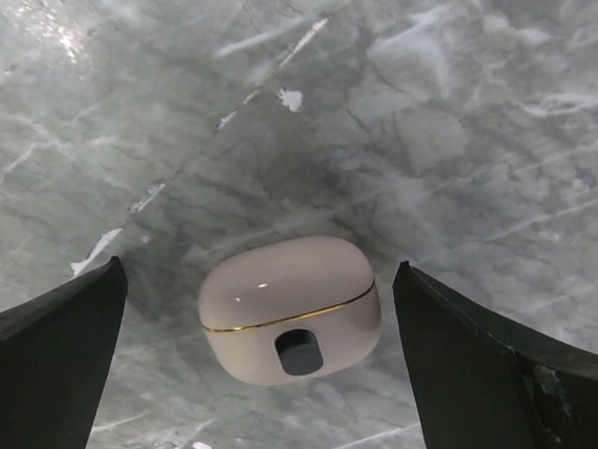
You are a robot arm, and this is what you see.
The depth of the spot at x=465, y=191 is 146 mm.
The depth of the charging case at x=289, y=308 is 130 mm.
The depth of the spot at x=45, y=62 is 118 mm.
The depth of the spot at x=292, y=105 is 129 mm.
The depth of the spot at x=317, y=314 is 132 mm.
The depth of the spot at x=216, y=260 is 150 mm.
